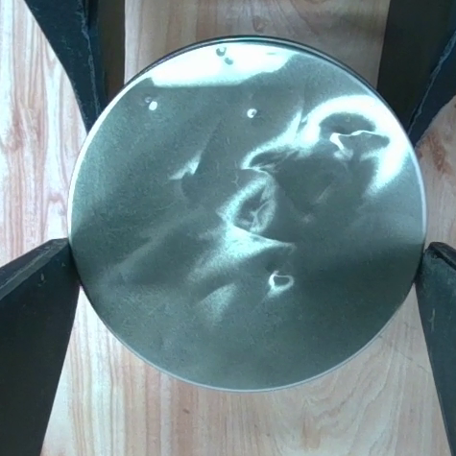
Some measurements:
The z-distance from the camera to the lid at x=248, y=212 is 13.9 cm.
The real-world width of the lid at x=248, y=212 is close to 8.0 cm.
